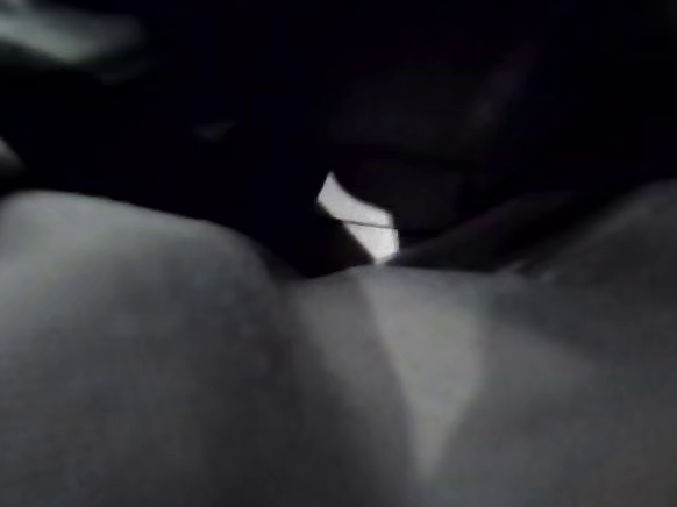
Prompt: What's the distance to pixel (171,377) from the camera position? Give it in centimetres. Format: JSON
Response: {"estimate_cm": 3.2}

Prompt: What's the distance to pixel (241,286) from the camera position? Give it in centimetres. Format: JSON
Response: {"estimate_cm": 4.1}

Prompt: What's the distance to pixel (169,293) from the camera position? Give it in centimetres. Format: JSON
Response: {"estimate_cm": 3.8}

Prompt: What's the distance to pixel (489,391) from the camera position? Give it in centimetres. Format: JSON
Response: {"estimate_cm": 3.8}

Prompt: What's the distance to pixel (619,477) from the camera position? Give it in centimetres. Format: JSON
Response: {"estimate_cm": 6.2}

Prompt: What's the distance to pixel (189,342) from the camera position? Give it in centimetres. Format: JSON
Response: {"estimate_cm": 3.5}

